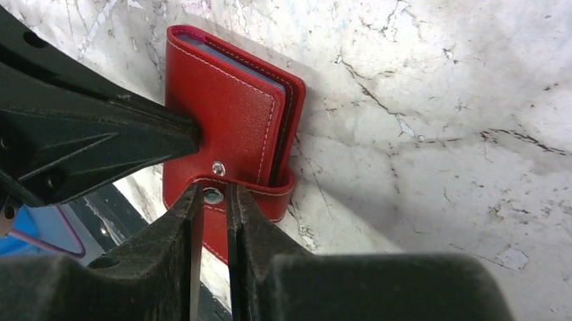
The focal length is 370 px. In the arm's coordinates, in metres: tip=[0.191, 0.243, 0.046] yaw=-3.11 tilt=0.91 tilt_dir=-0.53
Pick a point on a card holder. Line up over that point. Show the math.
Card holder: at (236, 92)
Where the gripper would land: (246, 174)
Offset right in the image ≈ -0.006 m
Offset up in the image ≈ 0.035 m
Image right, in the arm's axes = (cos(yaw), sin(yaw)) = (cos(-3.11), sin(-3.11)) = (-1.000, -0.032)
Image up, in the arm's axes = (-sin(yaw), cos(yaw)) = (0.032, -1.000)
Move = offset right * image right + offset up * image up = -0.006 * (-1.000, -0.032) + 0.035 * (0.032, -1.000) = (0.007, -0.035) m
New position = tip + move = (0.191, 0.243) + (0.007, -0.035) = (0.198, 0.208) m
Distance to move = sqrt(0.007^2 + (-0.035)^2) = 0.036 m
Lined up before the move (within 0.02 m)? 0.036 >= 0.02, so no
